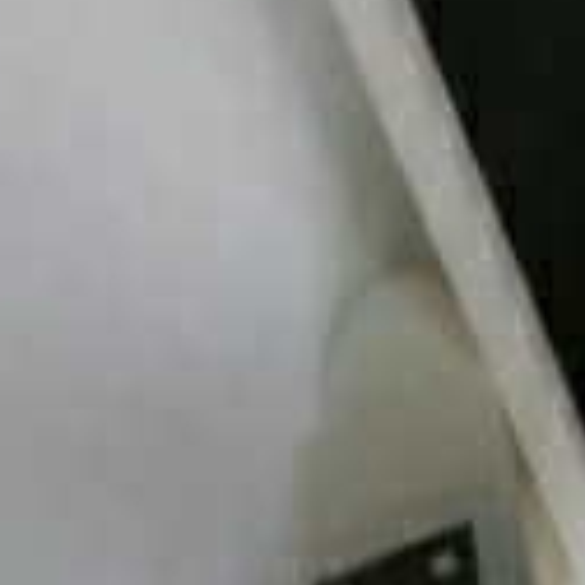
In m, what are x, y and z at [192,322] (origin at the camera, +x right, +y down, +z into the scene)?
(-0.019, 0.003, 0.140)

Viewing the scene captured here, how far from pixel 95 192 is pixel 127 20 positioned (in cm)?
1.9

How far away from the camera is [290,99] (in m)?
0.13

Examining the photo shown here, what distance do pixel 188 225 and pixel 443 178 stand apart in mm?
49

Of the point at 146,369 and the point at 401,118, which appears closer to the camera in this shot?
the point at 401,118

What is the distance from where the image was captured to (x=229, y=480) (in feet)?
0.48

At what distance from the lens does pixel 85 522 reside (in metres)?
0.15

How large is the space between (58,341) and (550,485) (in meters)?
0.09

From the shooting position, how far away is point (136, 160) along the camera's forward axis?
135mm

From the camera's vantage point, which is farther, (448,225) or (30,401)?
(30,401)

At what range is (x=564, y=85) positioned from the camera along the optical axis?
0.12m

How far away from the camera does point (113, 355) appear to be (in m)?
0.14

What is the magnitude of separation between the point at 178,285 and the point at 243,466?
0.02 metres

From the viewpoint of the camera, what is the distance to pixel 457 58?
0.408ft

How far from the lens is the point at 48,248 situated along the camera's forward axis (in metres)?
0.14

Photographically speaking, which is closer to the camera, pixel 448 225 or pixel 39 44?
pixel 448 225

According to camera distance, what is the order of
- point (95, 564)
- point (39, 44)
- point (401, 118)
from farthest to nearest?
point (95, 564) → point (39, 44) → point (401, 118)

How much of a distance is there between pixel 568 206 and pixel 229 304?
63mm

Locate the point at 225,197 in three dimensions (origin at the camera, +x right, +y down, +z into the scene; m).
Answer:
(-0.012, -0.010, 0.134)

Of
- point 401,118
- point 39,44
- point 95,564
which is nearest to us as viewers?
point 401,118

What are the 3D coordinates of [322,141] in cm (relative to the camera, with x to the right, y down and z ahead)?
(0.5, -1.5, 13.0)

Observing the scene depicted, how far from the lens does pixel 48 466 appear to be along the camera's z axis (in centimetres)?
14.9
